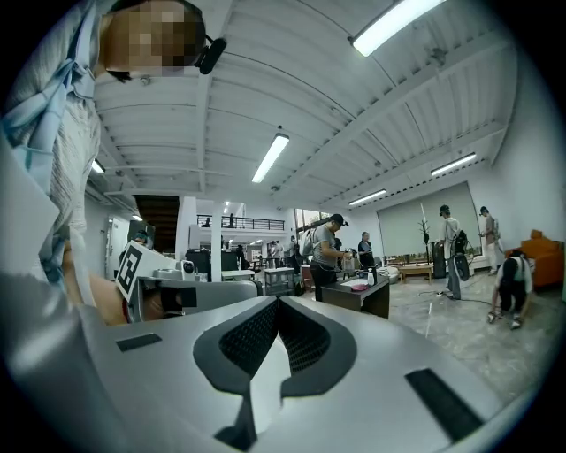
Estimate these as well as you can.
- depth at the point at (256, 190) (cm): 351.2
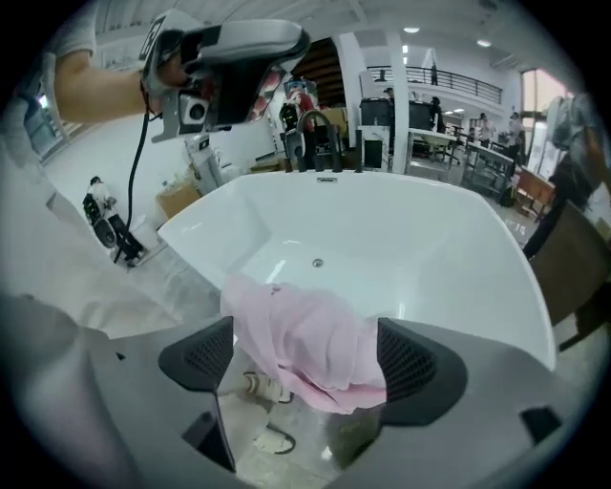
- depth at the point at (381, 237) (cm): 69.7
